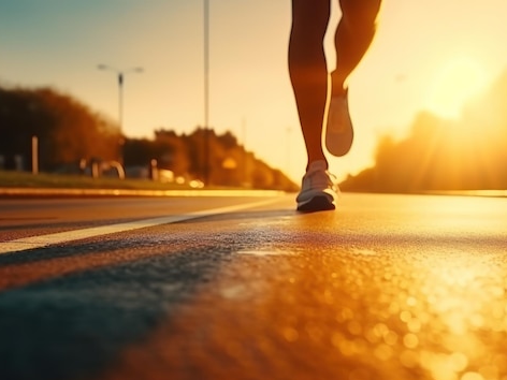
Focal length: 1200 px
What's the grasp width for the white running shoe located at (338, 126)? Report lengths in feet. I'd say 0.3 feet.
